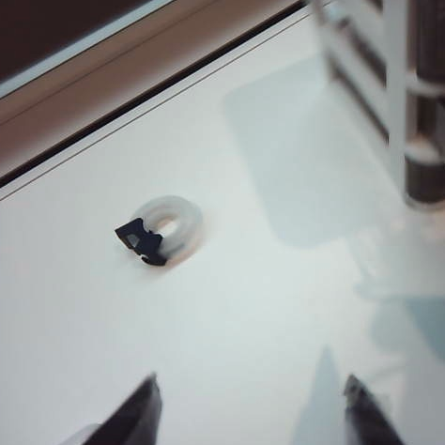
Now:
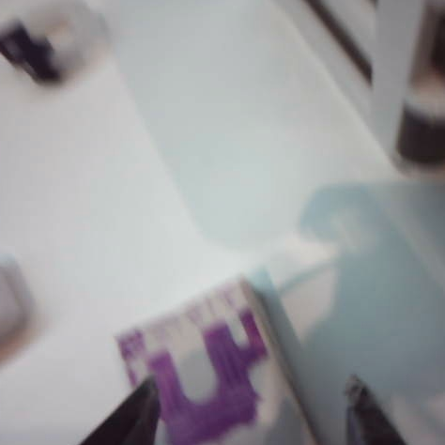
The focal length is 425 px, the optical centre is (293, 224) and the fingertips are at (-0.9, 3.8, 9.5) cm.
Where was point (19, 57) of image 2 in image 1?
[137, 246]
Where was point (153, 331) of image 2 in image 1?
out of view
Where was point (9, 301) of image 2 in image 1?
out of view
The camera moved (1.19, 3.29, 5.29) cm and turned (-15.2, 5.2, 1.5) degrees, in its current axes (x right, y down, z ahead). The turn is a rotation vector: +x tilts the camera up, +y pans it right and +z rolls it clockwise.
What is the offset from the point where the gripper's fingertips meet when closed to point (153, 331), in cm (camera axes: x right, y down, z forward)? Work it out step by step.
Match in image 1: out of view, so can't triangulate
Depth ≈ 15.5 cm
Right of the camera = (x - centre x) · depth / focal length = (153 - 293) · 15.5 / 425 = -5.1 cm
Down from the camera = (y - centre y) · depth / focal length = (331 - 224) · 15.5 / 425 = 3.9 cm
Offset = (right, down, depth) - fingertips = (-5.1, 3.9, 15.5) - (-0.9, 3.8, 9.5) = (-4.2, 0.1, 6.0) cm
Is that point where the fingertips would close? no
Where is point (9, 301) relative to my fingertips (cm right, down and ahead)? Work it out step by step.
Match in image 1: out of view, so can't triangulate
Depth ≈ 18.6 cm
Right of the camera = (x - centre x) · depth / focal length = (9 - 293) · 18.6 / 425 = -12.4 cm
Down from the camera = (y - centre y) · depth / focal length = (301 - 224) · 18.6 / 425 = 3.4 cm
Offset = (right, down, depth) - fingertips = (-12.4, 3.4, 18.6) - (-0.9, 3.8, 9.5) = (-11.5, -0.4, 9.1) cm
Is that point where the fingertips would close? no
